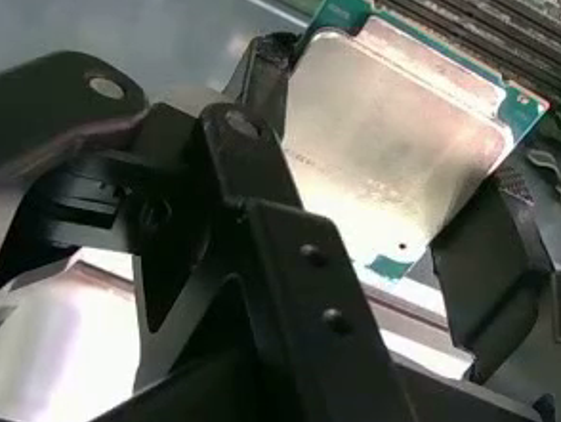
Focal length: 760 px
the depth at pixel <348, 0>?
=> Roughly 14.5 cm.
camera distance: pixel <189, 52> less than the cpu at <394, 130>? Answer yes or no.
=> No
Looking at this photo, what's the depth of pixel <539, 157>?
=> Estimated at 32.1 cm.
